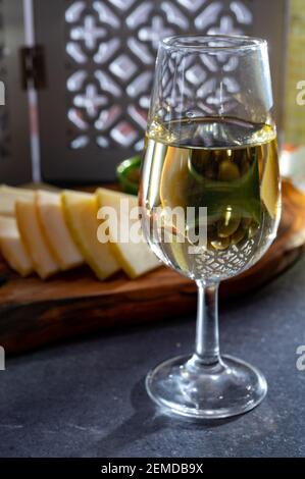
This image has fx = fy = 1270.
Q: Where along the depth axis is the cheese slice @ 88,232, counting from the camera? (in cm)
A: 64.4
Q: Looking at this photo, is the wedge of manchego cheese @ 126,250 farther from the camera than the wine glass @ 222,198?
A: Yes.
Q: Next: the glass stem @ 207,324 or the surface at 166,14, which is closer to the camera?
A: glass stem @ 207,324
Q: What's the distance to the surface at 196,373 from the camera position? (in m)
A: 0.576
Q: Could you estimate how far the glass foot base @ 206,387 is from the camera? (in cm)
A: 56.6
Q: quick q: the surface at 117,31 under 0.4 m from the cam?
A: No.
